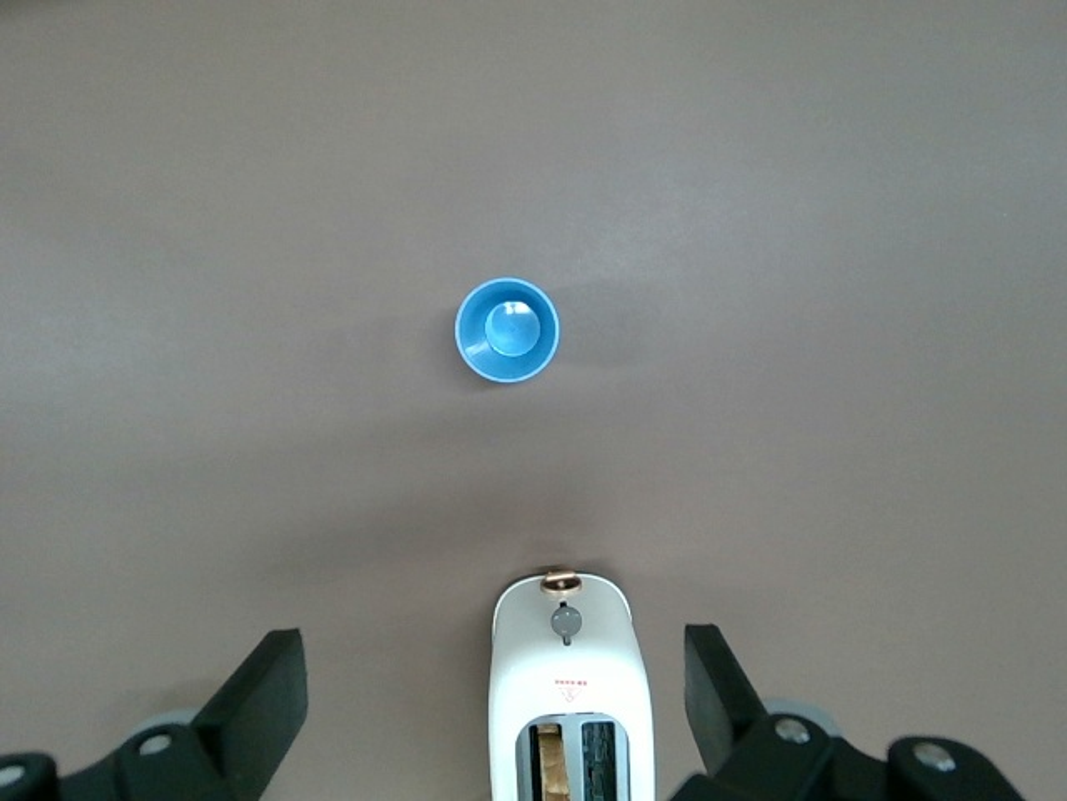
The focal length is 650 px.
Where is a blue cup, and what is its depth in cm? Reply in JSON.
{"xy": [505, 321], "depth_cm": 59.8}
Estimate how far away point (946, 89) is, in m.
0.577
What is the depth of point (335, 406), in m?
0.631
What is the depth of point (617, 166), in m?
0.593
